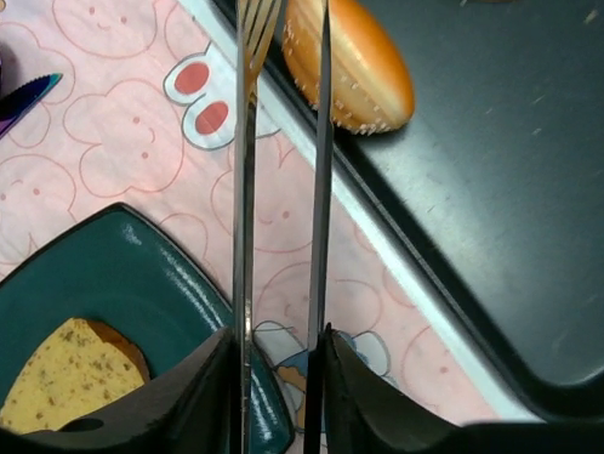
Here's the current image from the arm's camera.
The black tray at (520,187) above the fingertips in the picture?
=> Yes
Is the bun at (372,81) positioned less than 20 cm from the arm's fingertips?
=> Yes
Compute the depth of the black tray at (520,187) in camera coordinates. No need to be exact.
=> Around 26 cm
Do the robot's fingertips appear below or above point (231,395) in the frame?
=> Above
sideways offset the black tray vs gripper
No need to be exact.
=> Right: 13 cm
